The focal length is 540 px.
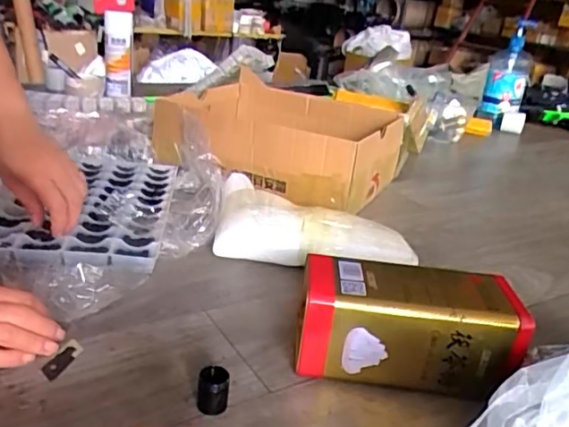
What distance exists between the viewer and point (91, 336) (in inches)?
17.81

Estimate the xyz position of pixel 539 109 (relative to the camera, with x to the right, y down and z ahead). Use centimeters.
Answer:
(120.5, -49.0, 260.1)

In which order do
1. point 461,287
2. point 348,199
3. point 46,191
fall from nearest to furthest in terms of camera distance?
point 461,287, point 46,191, point 348,199

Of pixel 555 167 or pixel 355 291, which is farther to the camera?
pixel 555 167

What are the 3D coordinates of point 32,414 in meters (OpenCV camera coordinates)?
(-0.177, 0.141, 0.371)

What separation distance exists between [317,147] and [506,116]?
0.81 m

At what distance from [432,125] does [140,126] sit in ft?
2.09

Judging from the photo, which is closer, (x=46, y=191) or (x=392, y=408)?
(x=392, y=408)

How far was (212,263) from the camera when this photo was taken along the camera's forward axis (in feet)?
1.92

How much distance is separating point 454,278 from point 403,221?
0.30m

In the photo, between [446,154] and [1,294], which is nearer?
[1,294]

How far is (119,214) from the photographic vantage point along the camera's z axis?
2.002 ft

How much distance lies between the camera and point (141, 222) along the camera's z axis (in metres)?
0.60

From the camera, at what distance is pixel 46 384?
0.39m

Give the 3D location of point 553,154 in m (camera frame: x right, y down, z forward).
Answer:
(0.570, -0.125, 1.168)

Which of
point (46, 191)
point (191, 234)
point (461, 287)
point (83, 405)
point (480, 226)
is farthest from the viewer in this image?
point (480, 226)

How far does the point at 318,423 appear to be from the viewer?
15.52 inches

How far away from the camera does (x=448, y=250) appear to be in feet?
2.32

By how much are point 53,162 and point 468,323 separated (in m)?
0.42

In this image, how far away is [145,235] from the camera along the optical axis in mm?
584

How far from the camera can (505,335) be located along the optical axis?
408mm

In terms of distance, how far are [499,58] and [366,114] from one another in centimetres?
56.6

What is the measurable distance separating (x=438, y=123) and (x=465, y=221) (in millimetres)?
436
